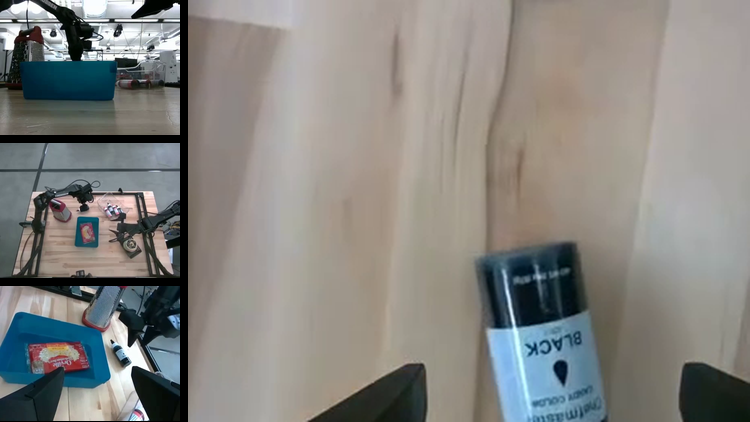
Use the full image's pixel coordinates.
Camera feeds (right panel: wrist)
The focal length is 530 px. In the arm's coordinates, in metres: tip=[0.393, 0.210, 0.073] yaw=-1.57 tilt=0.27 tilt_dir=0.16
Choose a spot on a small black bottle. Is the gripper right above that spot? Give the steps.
Small black bottle: pixel (549, 383)
Going straight down, the gripper lands at: (549, 337)
Error right in the image ≈ 0.001 m
Error up in the image ≈ -0.014 m
Image right, in the arm's axes = (cos(yaw), sin(yaw)) = (cos(-1.57), sin(-1.57)) = (0.001, -1.000)
Image up, in the arm's axes = (-sin(yaw), cos(yaw)) = (1.000, 0.001)
Move = error right · image right + error up · image up = 0.001 · (0.001, -1.000) + (-0.014) · (1.000, 0.001) = (-0.014, -0.001) m
Goal = tip + move = (0.393, 0.210) + (-0.014, -0.001) = (0.379, 0.209) m
Length of the move = √((-0.014)² + (-0.001)²) = 0.014 m
Lined up (within 0.02 m)? 0.014 < 0.02, so yes
